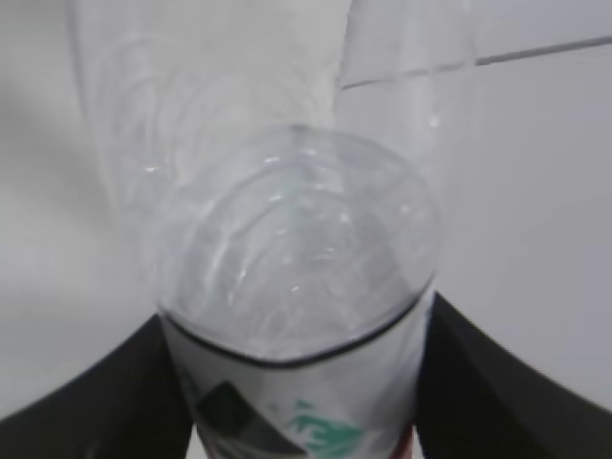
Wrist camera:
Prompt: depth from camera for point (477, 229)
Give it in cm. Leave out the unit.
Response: 39.7

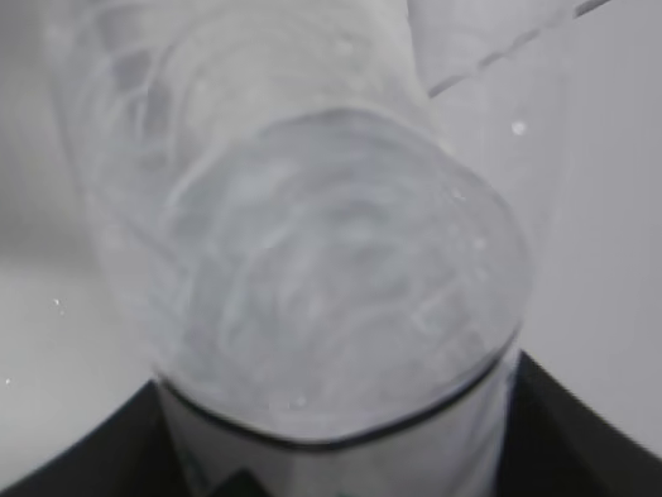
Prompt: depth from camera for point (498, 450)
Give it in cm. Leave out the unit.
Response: 10.1

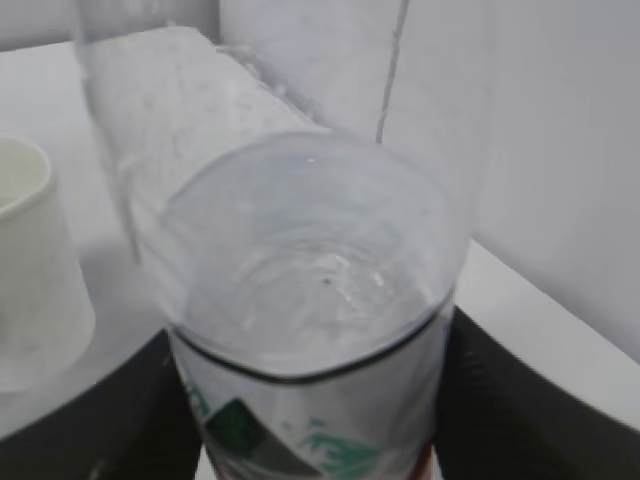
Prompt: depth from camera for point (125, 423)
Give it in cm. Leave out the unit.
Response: 6.9

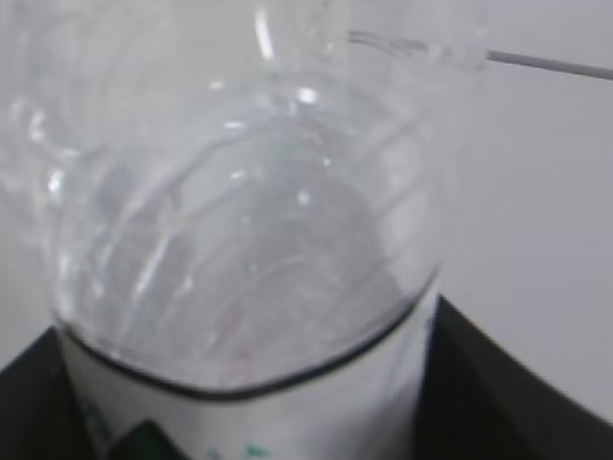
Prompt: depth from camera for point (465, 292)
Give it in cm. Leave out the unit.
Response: 41.1

